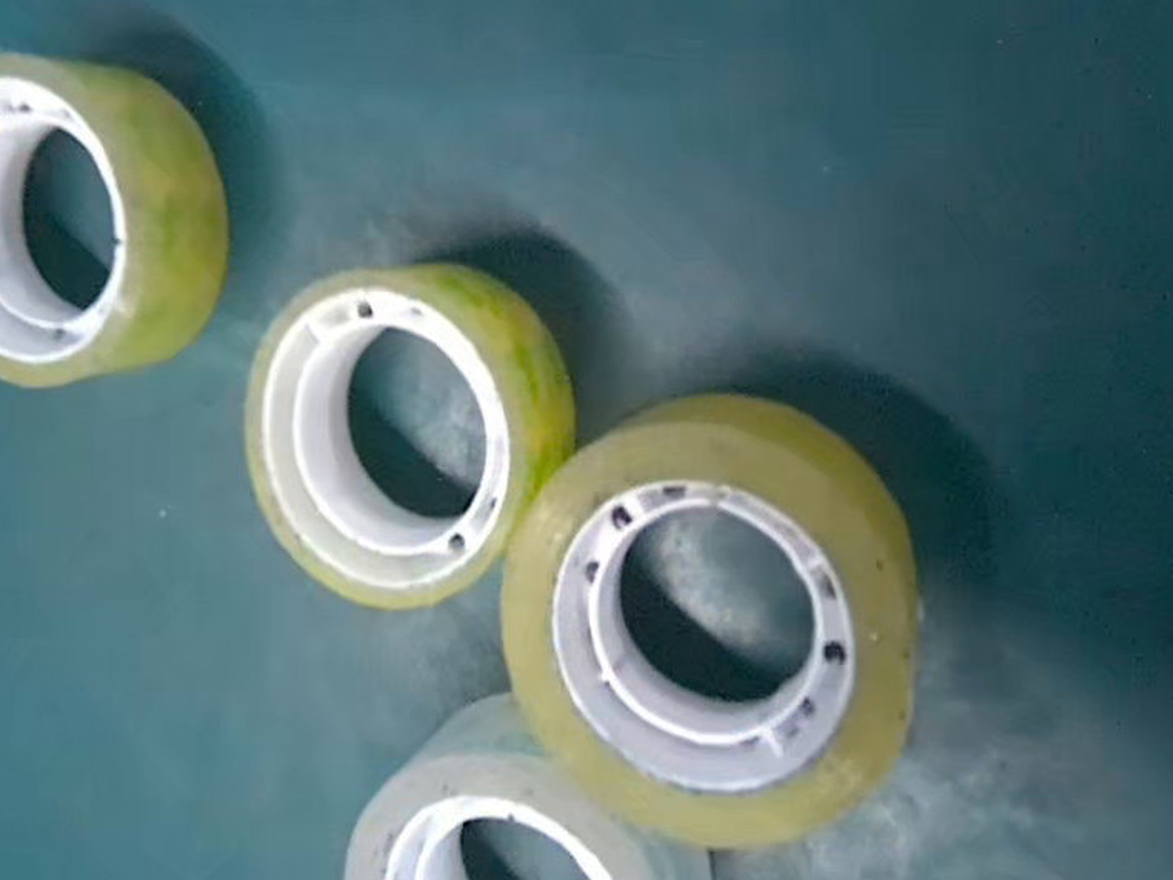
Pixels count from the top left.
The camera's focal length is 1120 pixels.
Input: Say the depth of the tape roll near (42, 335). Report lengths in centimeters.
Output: That's 15.9 centimeters.
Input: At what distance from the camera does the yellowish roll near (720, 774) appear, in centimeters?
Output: Depth: 13.5 centimeters.
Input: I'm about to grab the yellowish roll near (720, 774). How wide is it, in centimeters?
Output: I'd estimate 4.8 centimeters.
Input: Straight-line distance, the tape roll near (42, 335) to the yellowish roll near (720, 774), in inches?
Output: My estimate is 4.3 inches.
